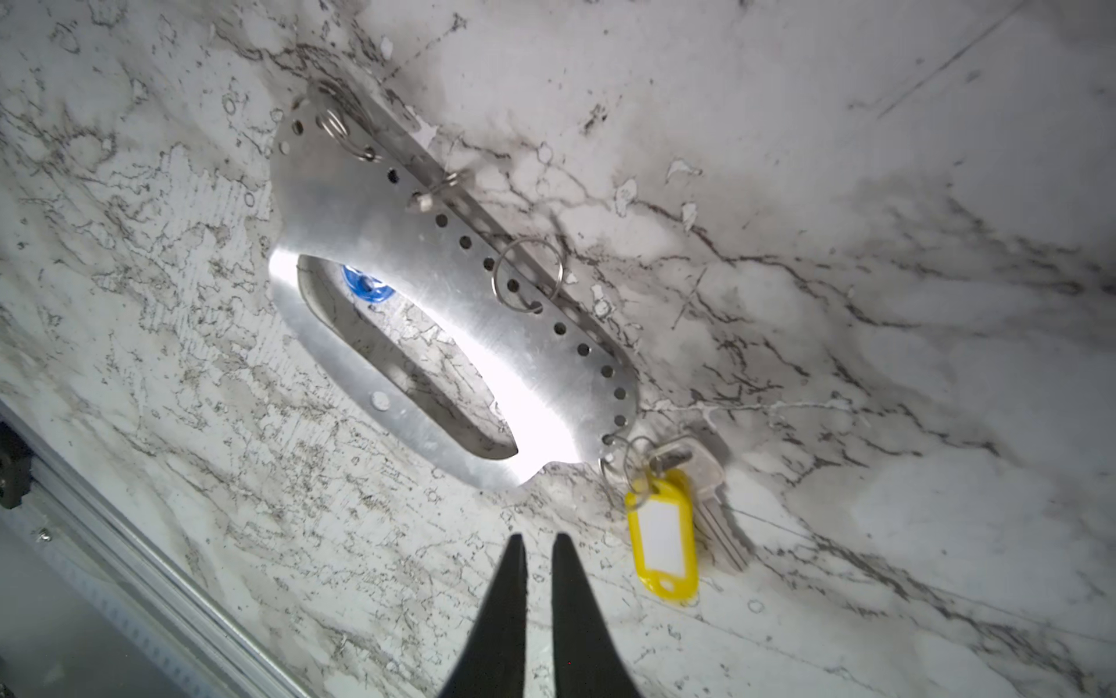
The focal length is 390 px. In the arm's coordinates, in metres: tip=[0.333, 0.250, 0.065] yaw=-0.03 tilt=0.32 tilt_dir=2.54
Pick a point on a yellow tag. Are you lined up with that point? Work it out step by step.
Yellow tag: at (660, 524)
Where the gripper would land: (575, 441)
Offset right in the picture: about 0.032 m
Offset up in the picture: about -0.021 m
Picture right, in the arm's axes = (cos(yaw), sin(yaw)) = (cos(-0.03), sin(-0.03)) = (1.000, -0.030)
Picture up, in the arm's axes = (-sin(yaw), cos(yaw)) = (0.030, 1.000)
Move = offset right * picture right + offset up * picture up = 0.032 * (1.000, -0.030) + (-0.021) * (0.030, 1.000) = (0.031, -0.022) m
Target = tip + move = (0.333, 0.250) + (0.031, -0.022) = (0.364, 0.228) m
Distance to move = sqrt(0.031^2 + (-0.022)^2) = 0.038 m
Lined up (within 0.02 m)? 0.038 >= 0.02, so no
